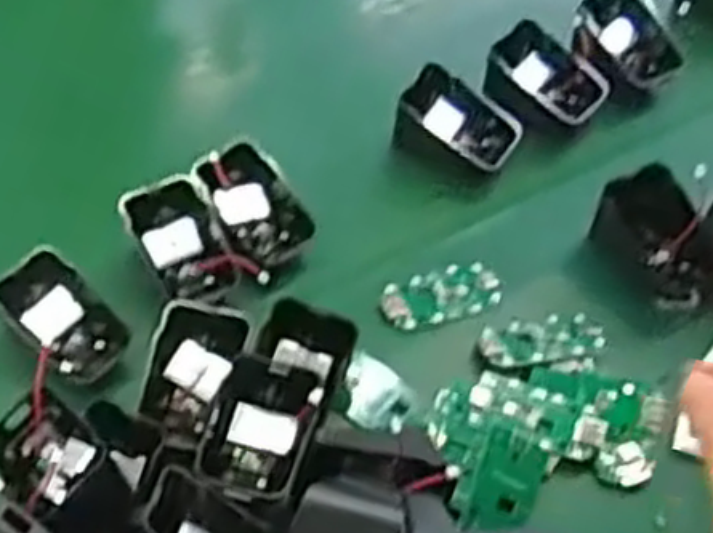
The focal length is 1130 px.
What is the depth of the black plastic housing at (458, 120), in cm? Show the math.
Endpoints: (401, 93), (505, 164)
Physical size: about 7.3 cm
Size in pixels = sqrt((505 - 401)^2 + (164 - 93)^2) = 126 px
Depth = focal length * physical size / size in pixels = 1130 * 7.3 / 126 = 65.5 cm
